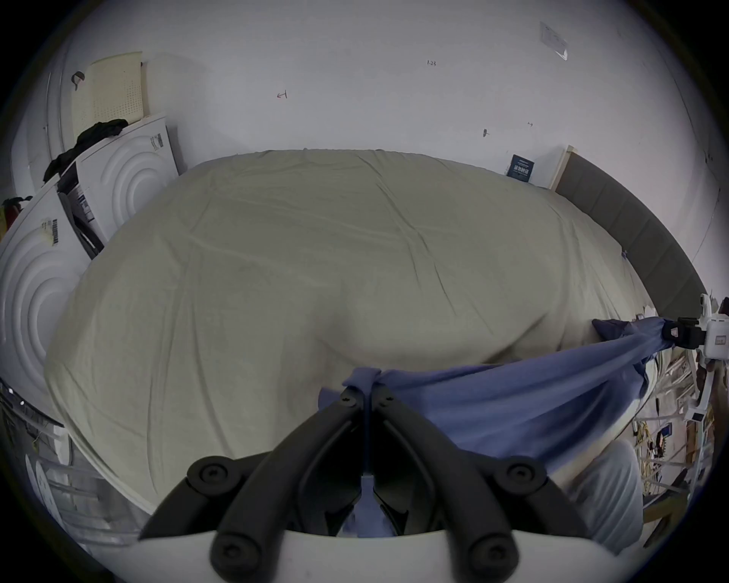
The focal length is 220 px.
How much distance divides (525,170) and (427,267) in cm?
123.6

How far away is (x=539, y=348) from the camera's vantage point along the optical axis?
0.778 ft

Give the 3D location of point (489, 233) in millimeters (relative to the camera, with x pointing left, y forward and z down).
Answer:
(-270, 408, -127)

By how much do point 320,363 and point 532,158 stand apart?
1471 mm

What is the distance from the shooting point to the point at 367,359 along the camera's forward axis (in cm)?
22.2

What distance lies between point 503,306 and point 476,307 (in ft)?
0.170

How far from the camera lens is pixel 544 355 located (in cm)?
23.0

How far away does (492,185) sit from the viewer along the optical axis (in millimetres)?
655

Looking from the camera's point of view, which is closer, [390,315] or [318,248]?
[390,315]

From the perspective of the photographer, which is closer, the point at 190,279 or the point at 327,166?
the point at 190,279

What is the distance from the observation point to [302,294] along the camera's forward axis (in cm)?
27.0

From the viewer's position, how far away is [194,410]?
161 mm

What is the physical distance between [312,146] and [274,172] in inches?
17.26

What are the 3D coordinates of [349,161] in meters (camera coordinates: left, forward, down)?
(0.051, 0.637, -0.436)

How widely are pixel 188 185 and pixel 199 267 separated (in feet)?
1.721

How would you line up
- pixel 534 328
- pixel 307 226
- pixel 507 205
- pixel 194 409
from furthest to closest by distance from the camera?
pixel 507 205 → pixel 307 226 → pixel 534 328 → pixel 194 409

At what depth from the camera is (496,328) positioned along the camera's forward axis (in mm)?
256

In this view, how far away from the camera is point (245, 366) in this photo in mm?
203

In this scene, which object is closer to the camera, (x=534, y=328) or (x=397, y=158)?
(x=534, y=328)

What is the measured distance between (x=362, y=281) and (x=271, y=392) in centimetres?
17.9

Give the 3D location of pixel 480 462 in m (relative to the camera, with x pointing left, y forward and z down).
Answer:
(-0.039, 0.050, 0.057)

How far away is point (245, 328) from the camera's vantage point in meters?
0.233

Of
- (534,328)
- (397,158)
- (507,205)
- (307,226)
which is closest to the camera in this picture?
(534,328)
